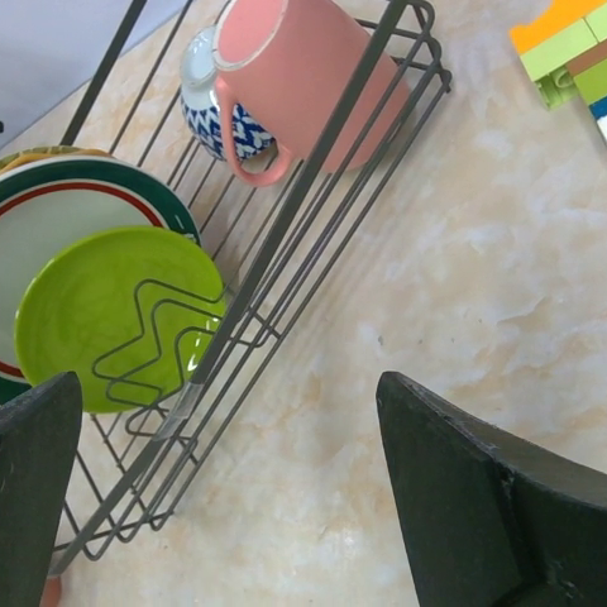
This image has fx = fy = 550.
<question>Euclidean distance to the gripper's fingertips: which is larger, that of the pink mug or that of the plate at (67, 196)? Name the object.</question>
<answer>the plate</answer>
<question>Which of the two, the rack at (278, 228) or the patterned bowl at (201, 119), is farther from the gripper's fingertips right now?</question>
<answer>the patterned bowl</answer>
